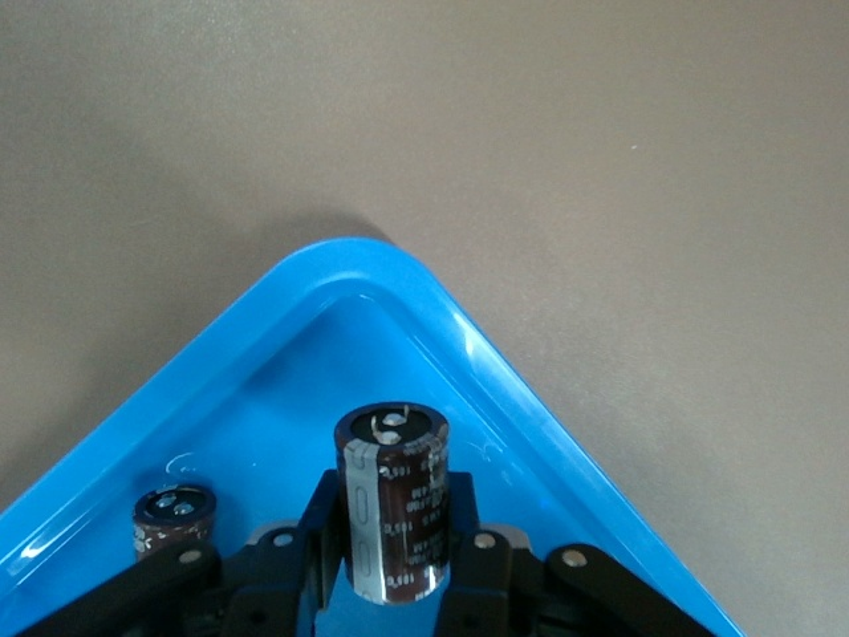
1. From end to end, how long is the dark brown electrolytic capacitor at pixel (395,506) (centimeters)? Just the number.
5
2. Planning a pinch grasp: is the dark brown electrolytic capacitor at pixel (395,506) narrower than the 1 centimetre finger gap? Write 1 for yes and 0 for no.
0
